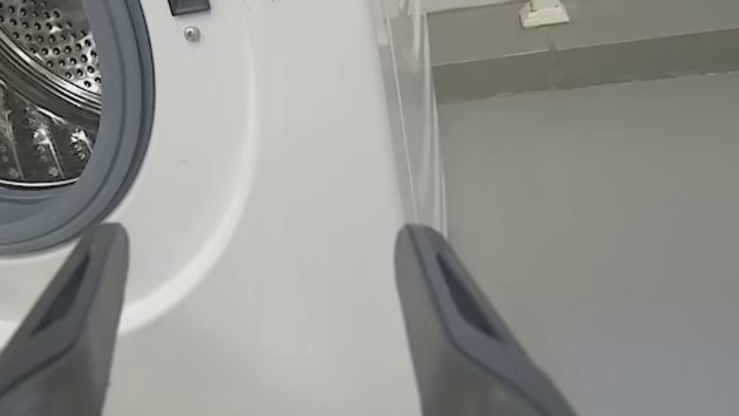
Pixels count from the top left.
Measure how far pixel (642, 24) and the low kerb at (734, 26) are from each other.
117 millimeters
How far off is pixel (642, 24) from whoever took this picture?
1083 millimeters
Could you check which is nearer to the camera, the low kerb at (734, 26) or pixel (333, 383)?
pixel (333, 383)
